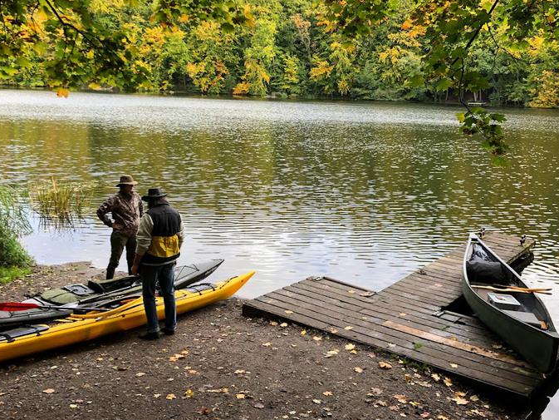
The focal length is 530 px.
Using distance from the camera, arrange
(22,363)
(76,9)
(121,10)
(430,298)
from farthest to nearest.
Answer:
(121,10)
(430,298)
(22,363)
(76,9)

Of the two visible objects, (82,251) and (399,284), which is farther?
(82,251)

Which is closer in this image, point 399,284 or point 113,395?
point 113,395

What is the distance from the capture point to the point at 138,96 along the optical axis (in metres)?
68.3

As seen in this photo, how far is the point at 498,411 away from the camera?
6142 mm

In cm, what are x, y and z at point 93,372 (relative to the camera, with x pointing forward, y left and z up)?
(616, 214, -187)

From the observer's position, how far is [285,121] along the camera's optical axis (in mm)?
43579

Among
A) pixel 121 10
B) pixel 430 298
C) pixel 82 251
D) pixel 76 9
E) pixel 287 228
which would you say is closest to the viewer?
pixel 76 9

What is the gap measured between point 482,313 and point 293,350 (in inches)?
122

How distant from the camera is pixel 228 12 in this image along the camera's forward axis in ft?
18.5

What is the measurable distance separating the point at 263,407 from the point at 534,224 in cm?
1336

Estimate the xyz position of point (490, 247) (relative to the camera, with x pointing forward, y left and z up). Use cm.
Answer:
(1283, -517, -92)

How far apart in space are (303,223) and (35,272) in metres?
7.49

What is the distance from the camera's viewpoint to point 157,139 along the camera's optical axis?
30.7 meters

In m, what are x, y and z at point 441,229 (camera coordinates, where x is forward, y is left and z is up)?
(15.40, -4.75, -0.56)

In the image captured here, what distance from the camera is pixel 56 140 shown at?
28199 mm

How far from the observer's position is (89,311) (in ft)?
23.7

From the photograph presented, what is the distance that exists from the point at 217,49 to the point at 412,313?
248 feet

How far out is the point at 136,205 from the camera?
917cm

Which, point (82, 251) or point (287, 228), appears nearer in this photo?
point (82, 251)

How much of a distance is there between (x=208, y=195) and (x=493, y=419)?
1366cm

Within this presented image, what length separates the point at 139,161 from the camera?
2363cm

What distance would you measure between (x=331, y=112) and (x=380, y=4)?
159 ft
